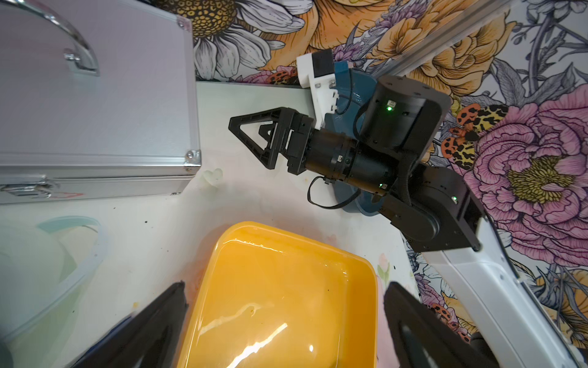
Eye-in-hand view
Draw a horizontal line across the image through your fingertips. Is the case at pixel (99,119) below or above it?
above
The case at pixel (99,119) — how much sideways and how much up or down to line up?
153 millimeters to the left, then 52 millimeters up
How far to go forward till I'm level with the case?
107 millimeters
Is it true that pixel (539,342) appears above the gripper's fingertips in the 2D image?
no
